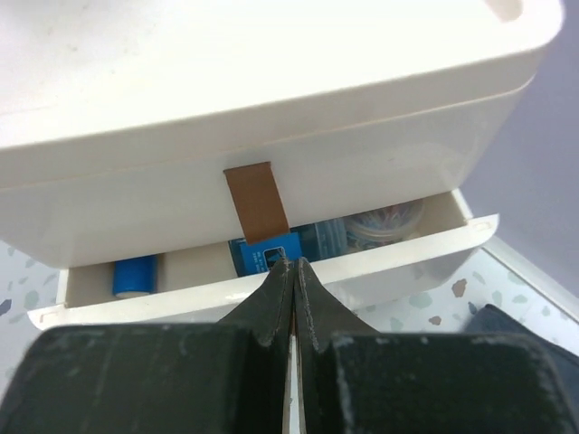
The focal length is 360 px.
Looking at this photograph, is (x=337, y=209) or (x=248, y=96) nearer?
(x=248, y=96)

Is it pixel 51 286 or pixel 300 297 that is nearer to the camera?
pixel 300 297

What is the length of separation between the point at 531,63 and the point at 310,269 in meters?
0.12

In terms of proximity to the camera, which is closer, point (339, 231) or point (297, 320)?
point (297, 320)

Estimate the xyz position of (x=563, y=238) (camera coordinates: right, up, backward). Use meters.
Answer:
(0.247, -0.015, -0.326)

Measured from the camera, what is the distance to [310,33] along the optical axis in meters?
0.15

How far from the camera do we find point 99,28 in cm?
16.3

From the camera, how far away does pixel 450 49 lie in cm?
13.8

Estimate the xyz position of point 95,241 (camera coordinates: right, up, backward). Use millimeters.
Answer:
(-105, -10, -184)

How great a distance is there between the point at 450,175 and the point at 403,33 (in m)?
0.09

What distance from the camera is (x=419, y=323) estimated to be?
327 millimetres

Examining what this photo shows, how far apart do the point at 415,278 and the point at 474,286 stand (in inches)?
5.83

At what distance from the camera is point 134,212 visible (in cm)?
16.8

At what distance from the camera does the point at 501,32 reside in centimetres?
13.6

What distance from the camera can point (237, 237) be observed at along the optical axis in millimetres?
204

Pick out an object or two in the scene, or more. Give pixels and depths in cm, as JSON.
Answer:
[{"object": "part-open drawer", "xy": [425, 249], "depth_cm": 20.5}, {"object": "blue pack", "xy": [312, 242], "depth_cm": 24.1}, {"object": "blue-capped stick", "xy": [134, 276], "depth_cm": 23.3}, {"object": "round roll", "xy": [387, 217], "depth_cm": 24.3}]

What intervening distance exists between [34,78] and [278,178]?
109 millimetres

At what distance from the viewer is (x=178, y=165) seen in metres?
0.15
